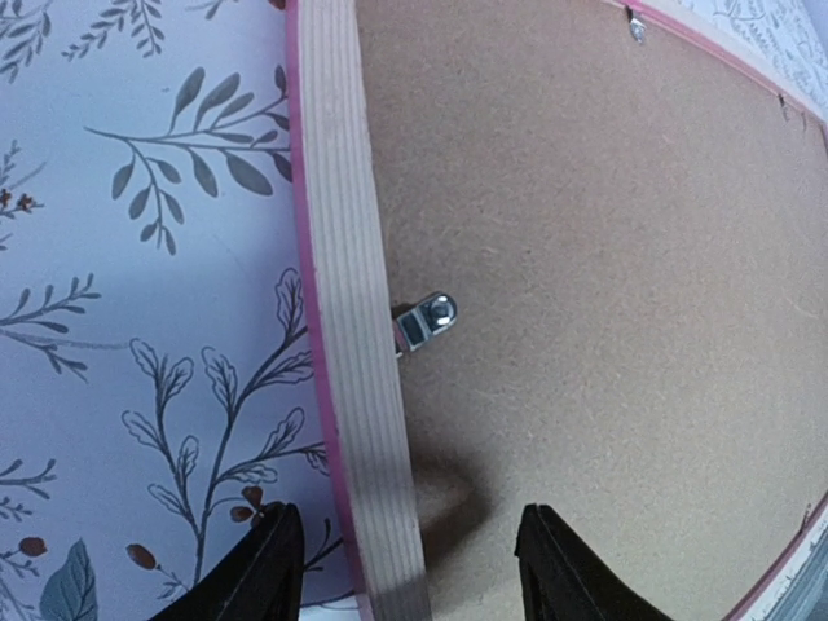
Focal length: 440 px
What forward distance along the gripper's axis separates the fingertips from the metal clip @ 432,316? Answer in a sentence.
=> Counting only the direction the gripper points, the metal clip @ 432,316 is ahead of the jaw tips by 1.2 in.
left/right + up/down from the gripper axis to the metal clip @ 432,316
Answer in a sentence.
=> The sideways and vertical offset from the gripper's axis to the metal clip @ 432,316 is 0.2 in right and 1.6 in up.
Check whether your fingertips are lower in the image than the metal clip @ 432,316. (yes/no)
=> Yes.
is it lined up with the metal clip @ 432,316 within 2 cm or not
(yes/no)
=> no
